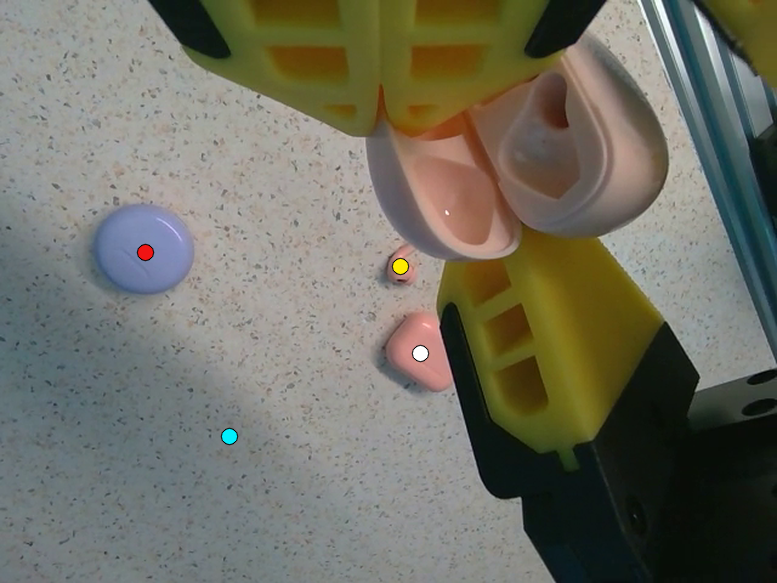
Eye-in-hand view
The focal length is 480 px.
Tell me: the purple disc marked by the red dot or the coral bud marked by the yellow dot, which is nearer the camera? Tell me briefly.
Going with the purple disc.
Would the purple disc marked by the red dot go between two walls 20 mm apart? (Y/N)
N
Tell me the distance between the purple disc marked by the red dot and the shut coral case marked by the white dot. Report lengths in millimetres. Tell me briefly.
Straight line: 180 mm.
